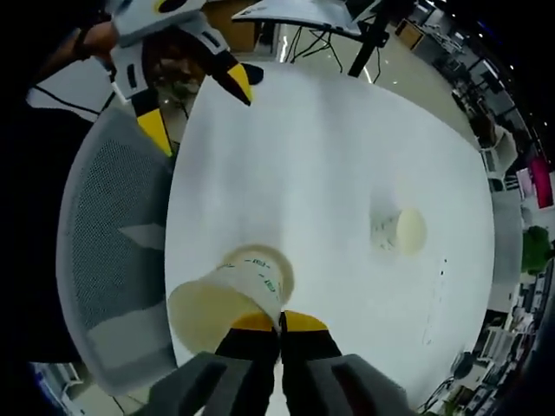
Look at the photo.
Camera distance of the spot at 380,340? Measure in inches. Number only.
10.7
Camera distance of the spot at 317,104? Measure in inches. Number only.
12.4
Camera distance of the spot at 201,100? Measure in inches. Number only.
11.5
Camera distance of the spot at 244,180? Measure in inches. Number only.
11.0
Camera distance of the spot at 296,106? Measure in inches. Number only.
12.2
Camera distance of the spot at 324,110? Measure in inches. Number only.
12.4
